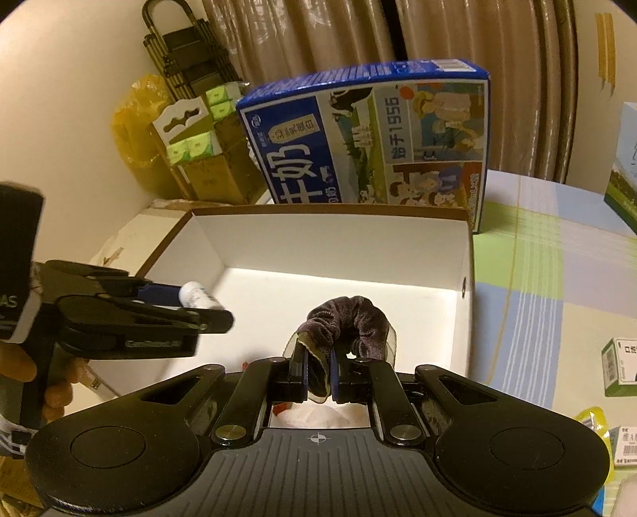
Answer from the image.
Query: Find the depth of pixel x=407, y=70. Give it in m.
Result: About 0.248 m.
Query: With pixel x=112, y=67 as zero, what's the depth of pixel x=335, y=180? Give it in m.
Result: About -0.628 m.
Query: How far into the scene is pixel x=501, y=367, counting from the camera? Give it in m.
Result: About 0.252 m.
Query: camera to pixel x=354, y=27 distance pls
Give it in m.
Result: About 1.007 m.
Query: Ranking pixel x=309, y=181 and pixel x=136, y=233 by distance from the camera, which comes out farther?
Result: Pixel x=136, y=233.
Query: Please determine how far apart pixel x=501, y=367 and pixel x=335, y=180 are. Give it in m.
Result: About 0.287 m.
